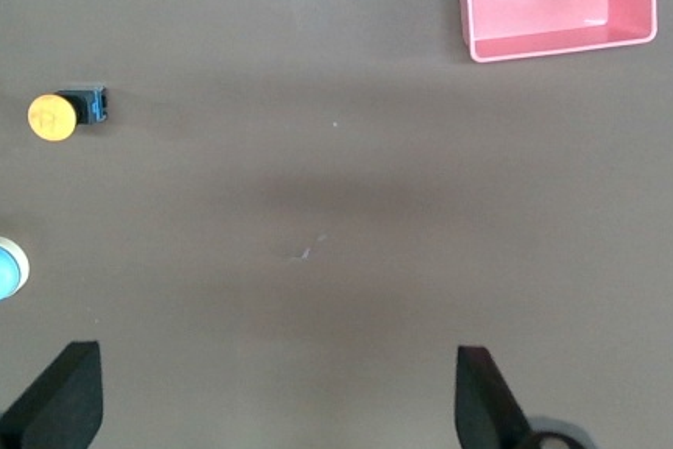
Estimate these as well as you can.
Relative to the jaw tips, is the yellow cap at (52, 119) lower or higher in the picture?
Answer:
Higher.
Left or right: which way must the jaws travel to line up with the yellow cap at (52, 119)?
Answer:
Left.
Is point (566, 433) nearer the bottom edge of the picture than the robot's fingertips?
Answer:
Yes.
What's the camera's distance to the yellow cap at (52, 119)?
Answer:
48.5 centimeters.
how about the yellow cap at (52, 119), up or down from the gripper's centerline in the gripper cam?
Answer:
Up.
